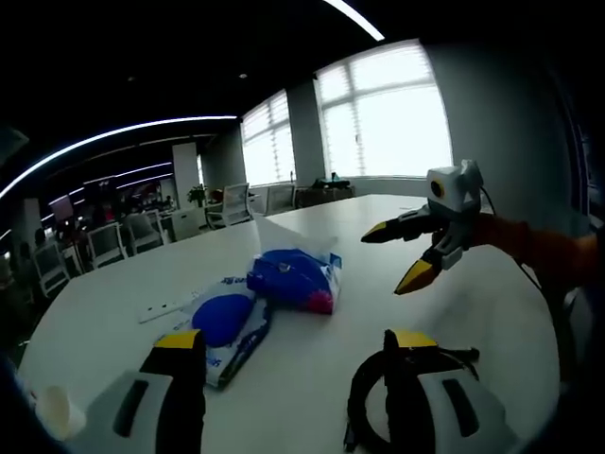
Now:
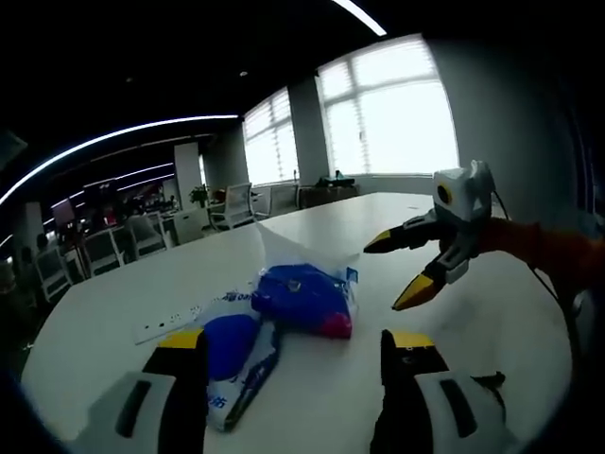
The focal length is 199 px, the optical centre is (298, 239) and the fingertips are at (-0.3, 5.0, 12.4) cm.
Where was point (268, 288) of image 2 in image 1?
[262, 269]
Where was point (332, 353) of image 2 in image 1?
[317, 325]
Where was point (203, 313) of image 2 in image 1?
[203, 294]
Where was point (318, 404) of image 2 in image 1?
[302, 365]
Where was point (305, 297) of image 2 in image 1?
[294, 277]
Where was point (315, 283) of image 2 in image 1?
[302, 265]
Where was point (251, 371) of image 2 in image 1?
[244, 338]
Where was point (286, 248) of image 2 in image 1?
[279, 233]
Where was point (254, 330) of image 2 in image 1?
[248, 307]
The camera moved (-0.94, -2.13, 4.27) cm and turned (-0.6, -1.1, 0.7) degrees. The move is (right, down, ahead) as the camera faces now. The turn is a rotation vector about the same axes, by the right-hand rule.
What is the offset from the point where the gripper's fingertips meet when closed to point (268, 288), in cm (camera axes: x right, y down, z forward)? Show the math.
Same point in image 1: (262, 269)
Lens distortion: small
Without the rotation = (262, 269) rotated by (0.6, 1.1, -0.7) degrees = (266, 267)
Parallax in y = 267 - 288 = -21 px
Pixels from centre = 267 - 239 = 28 px
Depth = (focal length * move down - pixels from centre * move ahead) / parallax = (199 * (-2.13) - 28 * 4.27) / (-21) = (-423.87 - 119.56) / (-21) = -543.43 / (-21) = 25.9 cm
Right of the camera ≈ -4.0 cm
Down from the camera ≈ 6.5 cm
From the fingertips = (right, down, depth) - fingertips = (-4.0, 6.5, 25.9) - (-0.3, 5.0, 12.4) = (-3.7, 1.5, 13.5) cm
Would closing now pinch that exact spot? no
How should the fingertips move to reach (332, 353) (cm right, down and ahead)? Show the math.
Same point in image 1: (317, 325)
Lens distortion: too large to triangulate
Estimated depth ≈ 20.1 cm
Right of the camera ≈ 3.8 cm
Down from the camera ≈ 13.1 cm
From the fingertips = (right, down, depth) - fingertips = (3.8, 13.1, 20.1) - (-0.3, 5.0, 12.4) = (4.1, 8.1, 7.7) cm
Would closing now pinch that exact spot? no
